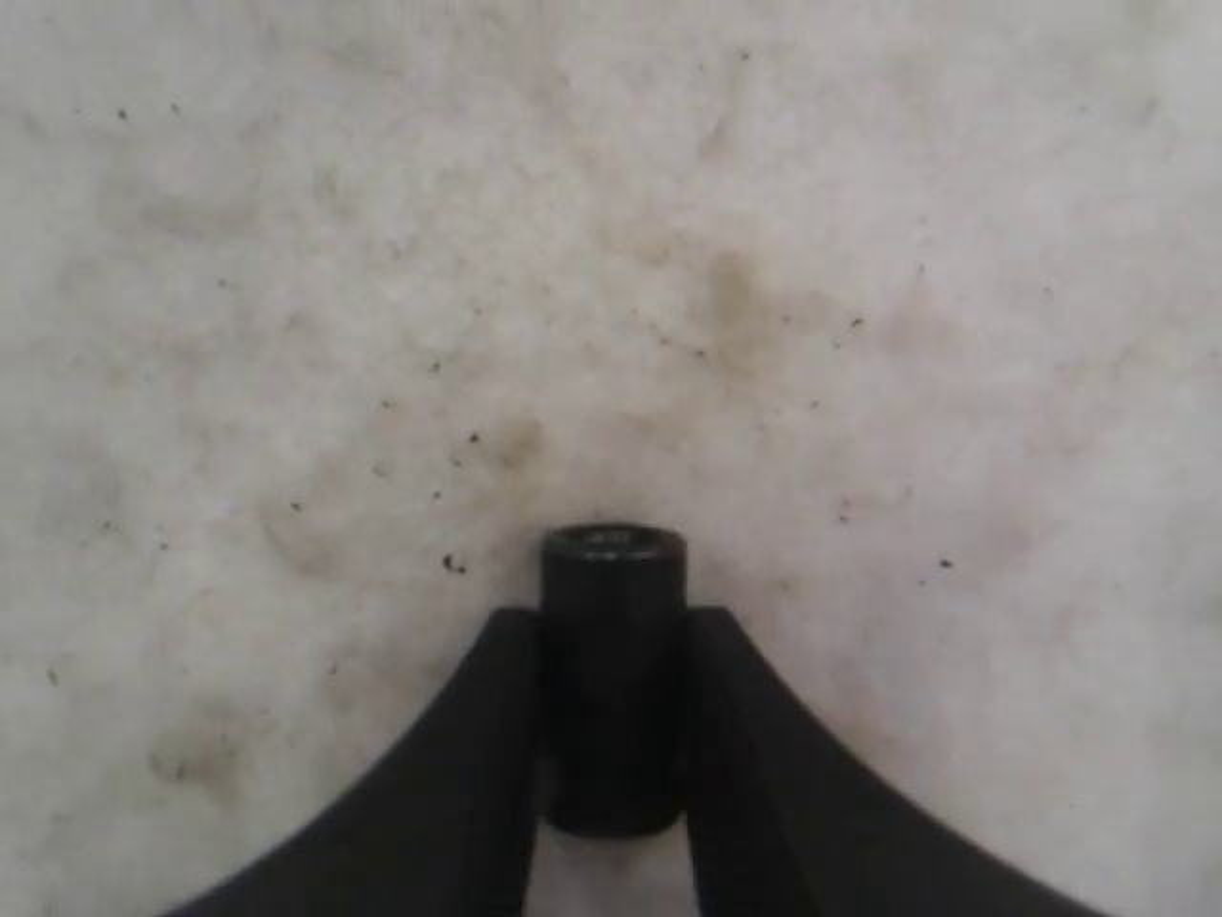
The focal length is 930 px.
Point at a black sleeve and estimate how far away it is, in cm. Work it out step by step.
Position in the image: (613, 671)
Edges: (613, 524), (613, 837)
Span in the image = 837 - 524 = 313 px
Physical span ≈ 3.5 cm
Distance from the camera = focal length · physical span / span in the image = 930 · 3.5 / 313 = 10.4 cm
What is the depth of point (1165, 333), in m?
0.12
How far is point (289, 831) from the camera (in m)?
0.12
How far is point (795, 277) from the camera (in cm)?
11.7
